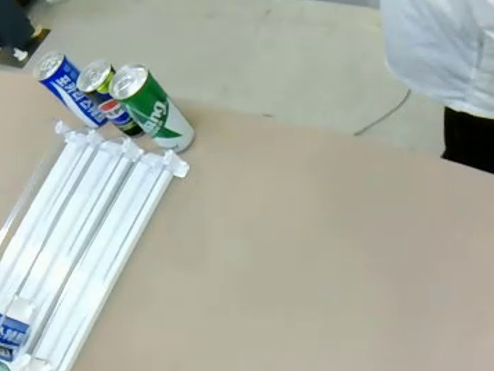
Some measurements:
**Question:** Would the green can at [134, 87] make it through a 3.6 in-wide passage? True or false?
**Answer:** true

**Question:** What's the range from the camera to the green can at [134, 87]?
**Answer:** about 547 mm

